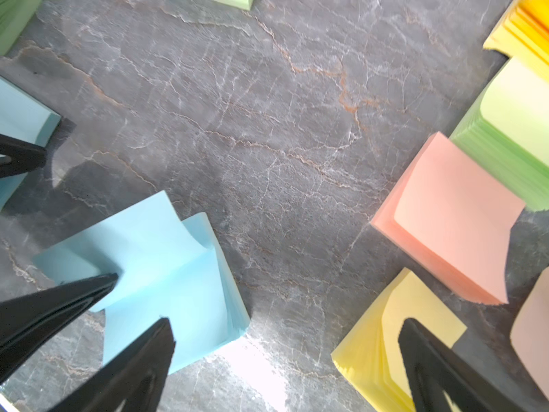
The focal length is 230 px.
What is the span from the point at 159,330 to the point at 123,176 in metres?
0.120

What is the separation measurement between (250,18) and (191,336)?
212 millimetres

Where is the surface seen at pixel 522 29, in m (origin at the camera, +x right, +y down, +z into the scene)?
(0.177, -0.117, 0.152)

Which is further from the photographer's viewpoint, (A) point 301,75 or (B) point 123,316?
(A) point 301,75

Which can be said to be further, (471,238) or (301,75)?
(301,75)

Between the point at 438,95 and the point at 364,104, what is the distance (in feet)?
0.191

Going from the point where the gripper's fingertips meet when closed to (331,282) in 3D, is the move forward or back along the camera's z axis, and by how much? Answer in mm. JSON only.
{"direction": "forward", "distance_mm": 66}

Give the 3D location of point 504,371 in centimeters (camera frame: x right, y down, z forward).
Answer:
(16.0, 10.7, 15.5)

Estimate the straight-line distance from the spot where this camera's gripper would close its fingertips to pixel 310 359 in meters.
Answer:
0.082

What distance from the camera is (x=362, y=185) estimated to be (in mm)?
167

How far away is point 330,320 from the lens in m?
0.161

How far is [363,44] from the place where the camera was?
17.5 centimetres

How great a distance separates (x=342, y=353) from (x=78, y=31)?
0.940 ft

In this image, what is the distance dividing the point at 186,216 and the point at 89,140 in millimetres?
88

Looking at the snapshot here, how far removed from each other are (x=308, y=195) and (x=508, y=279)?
153mm

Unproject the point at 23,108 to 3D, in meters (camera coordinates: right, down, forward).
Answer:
(-0.170, -0.062, 0.165)

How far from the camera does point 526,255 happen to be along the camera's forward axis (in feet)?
0.525

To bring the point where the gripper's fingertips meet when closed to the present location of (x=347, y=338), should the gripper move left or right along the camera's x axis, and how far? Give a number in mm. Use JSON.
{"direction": "right", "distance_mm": 44}

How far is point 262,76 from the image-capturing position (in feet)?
0.572

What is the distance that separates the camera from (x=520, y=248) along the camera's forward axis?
0.160 metres

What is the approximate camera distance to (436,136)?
15.6cm

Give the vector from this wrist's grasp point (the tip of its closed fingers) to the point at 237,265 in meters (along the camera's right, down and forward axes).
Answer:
(-0.030, -0.010, 0.069)

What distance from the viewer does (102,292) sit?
0.135 metres

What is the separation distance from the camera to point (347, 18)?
0.579 ft
